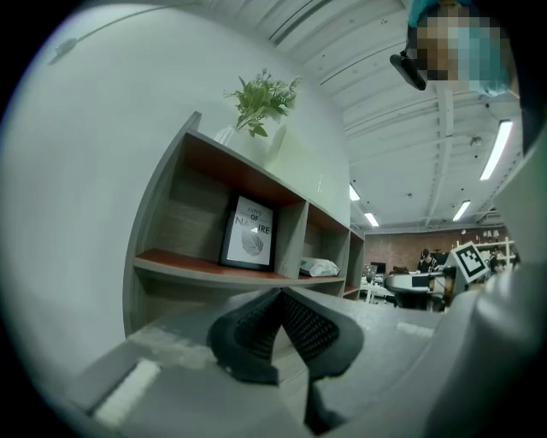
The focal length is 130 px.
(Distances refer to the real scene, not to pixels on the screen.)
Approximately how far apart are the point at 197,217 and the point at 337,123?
4.682 ft

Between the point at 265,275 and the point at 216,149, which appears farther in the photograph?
the point at 265,275

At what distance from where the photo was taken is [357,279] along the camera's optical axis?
0.627 meters

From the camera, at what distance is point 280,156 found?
47.7 cm

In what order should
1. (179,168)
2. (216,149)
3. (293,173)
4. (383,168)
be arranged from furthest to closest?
(383,168) → (293,173) → (179,168) → (216,149)

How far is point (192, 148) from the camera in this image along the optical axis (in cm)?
19.6

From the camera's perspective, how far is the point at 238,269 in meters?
0.270

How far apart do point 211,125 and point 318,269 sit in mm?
555

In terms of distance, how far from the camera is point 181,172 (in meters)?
0.252

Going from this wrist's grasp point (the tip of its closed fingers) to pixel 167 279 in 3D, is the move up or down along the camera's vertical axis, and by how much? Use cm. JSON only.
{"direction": "down", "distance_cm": 7.2}

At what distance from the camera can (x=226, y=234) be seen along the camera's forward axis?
0.293 metres

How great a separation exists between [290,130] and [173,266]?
662 millimetres

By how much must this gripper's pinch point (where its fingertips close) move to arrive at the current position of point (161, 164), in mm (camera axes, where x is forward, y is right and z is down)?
(30, -173, -136)

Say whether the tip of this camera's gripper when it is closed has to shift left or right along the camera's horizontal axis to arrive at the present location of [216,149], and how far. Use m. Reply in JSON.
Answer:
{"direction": "left", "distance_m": 0.114}

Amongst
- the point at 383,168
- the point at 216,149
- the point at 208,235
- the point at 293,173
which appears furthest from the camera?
the point at 383,168

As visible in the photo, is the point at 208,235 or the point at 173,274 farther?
the point at 208,235

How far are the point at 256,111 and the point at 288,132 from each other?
291 mm

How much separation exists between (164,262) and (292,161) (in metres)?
0.542

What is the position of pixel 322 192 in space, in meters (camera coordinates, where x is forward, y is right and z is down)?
(0.651, 0.242, -0.157)

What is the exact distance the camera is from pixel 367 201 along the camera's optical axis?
310.0 cm

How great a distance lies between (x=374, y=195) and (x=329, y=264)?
333.1 cm

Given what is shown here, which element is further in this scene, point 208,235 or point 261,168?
point 208,235

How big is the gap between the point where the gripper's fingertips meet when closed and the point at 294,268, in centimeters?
20.3

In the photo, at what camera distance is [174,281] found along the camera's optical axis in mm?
230

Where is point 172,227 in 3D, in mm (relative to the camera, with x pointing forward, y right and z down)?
(241, -232, 10)

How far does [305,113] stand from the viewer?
2.136 feet

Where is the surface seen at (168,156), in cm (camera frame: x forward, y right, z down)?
(14.5, -15.9, -9.7)
